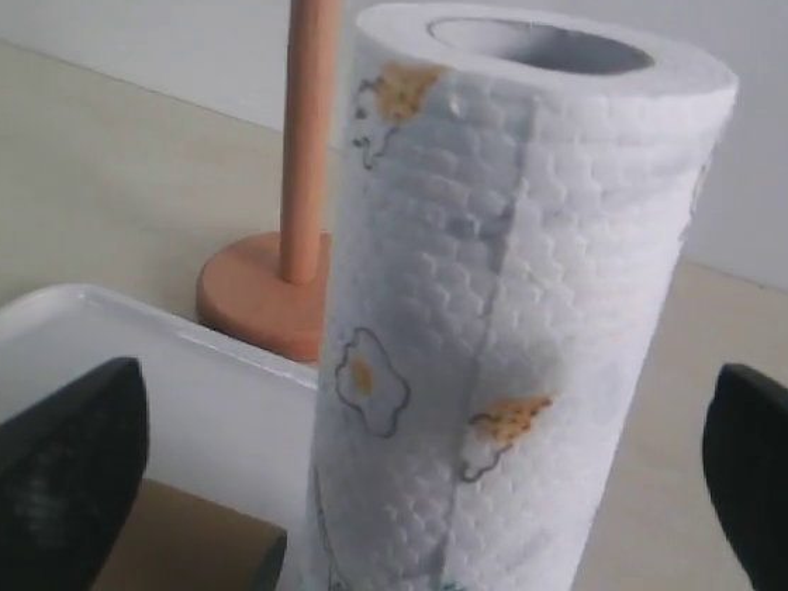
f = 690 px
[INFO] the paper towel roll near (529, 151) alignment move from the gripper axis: 0.016 meters to the right / 0.042 meters up
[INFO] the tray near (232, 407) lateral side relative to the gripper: left
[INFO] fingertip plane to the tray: 0.215 meters
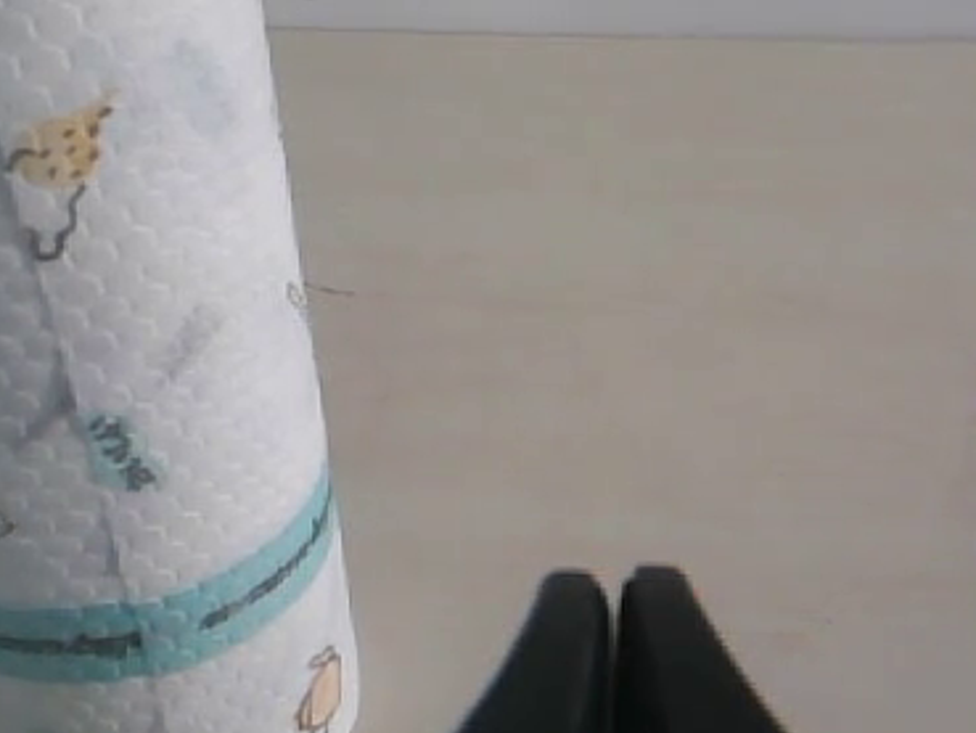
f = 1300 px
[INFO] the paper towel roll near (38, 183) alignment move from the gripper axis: 0.088 meters to the left / 0.021 meters up
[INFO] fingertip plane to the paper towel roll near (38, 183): 0.095 meters
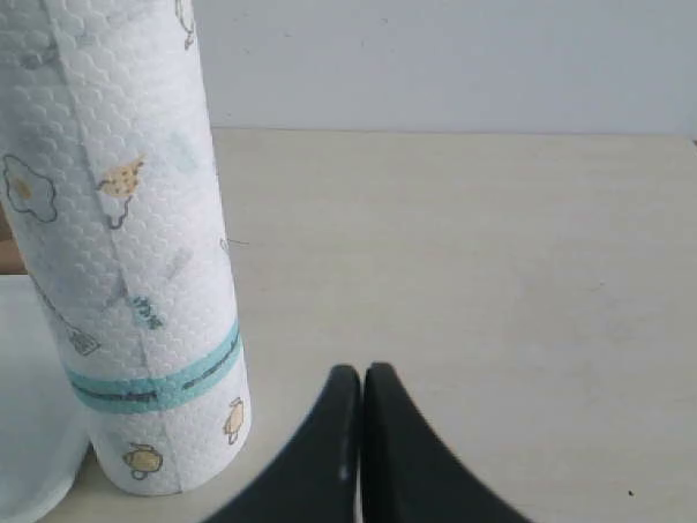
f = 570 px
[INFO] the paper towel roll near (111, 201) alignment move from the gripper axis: 0.089 meters to the left / 0.019 meters up
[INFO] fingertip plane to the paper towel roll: 0.095 meters
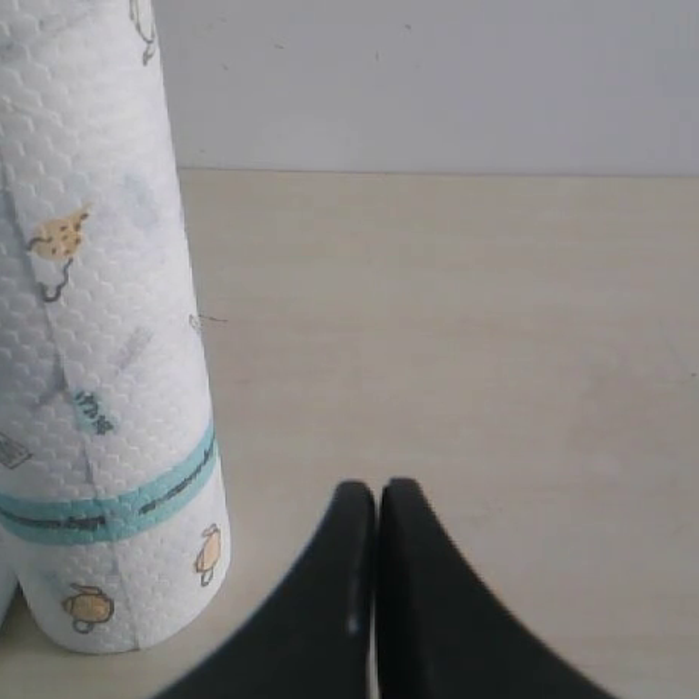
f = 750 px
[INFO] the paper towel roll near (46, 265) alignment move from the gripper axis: 0.089 meters to the left / 0.019 meters up
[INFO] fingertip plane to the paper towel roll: 0.095 meters
